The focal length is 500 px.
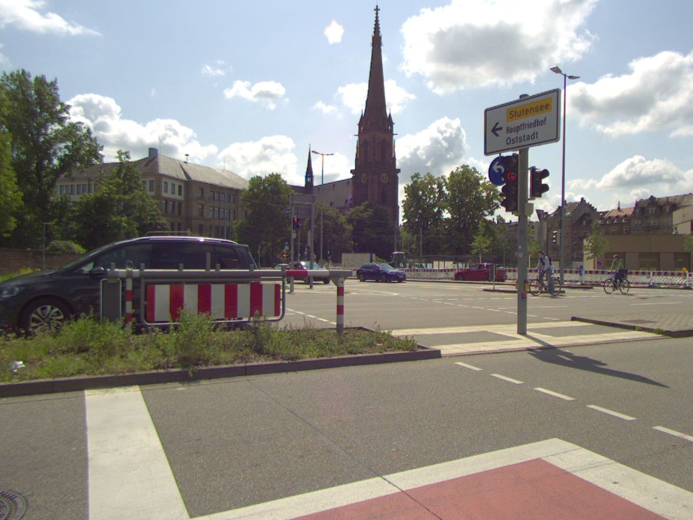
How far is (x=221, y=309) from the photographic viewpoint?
7692 mm

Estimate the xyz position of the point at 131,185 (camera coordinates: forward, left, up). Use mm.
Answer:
(66576, 28399, 9418)

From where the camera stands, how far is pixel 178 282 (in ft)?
24.2

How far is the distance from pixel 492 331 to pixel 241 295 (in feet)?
16.0

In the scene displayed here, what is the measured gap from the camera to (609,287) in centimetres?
2405

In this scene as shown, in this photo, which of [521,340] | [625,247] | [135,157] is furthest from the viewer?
[135,157]

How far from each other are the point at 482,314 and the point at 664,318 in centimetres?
402

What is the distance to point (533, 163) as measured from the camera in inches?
390

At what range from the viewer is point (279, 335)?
23.9 ft

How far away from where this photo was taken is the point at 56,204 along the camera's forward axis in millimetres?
61306

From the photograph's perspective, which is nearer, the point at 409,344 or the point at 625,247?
the point at 409,344

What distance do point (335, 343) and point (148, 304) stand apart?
2728mm

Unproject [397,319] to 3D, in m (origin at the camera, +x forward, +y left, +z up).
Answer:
(10.97, -1.11, -1.25)

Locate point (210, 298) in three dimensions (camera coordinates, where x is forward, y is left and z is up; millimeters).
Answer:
(7617, 2051, -560)

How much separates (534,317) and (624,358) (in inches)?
173

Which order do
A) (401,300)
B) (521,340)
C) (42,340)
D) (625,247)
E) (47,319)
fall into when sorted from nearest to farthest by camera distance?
(42,340) → (47,319) → (521,340) → (401,300) → (625,247)

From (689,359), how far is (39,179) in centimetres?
6678

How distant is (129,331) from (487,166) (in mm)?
7485

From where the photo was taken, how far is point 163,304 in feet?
23.9

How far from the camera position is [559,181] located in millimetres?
29964

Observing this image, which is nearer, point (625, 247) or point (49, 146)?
point (625, 247)

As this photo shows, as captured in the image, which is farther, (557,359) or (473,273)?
(473,273)

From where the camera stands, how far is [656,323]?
34.9ft
